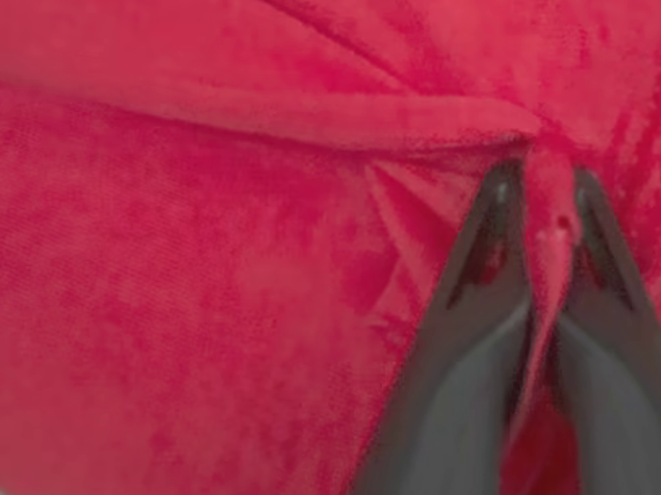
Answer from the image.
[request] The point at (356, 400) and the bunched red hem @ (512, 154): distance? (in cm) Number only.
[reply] 4.0
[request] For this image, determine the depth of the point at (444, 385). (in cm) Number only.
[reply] 7.2
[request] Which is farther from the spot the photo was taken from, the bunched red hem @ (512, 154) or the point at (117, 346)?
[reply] point at (117, 346)
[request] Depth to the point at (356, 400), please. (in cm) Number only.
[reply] 11.6
